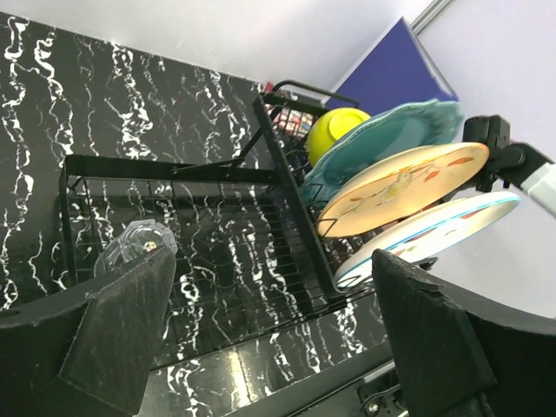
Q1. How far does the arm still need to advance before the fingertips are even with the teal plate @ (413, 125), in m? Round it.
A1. 0.24 metres

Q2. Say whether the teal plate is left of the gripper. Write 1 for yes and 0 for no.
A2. 0

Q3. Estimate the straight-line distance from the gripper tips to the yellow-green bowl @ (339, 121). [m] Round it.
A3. 0.34 metres

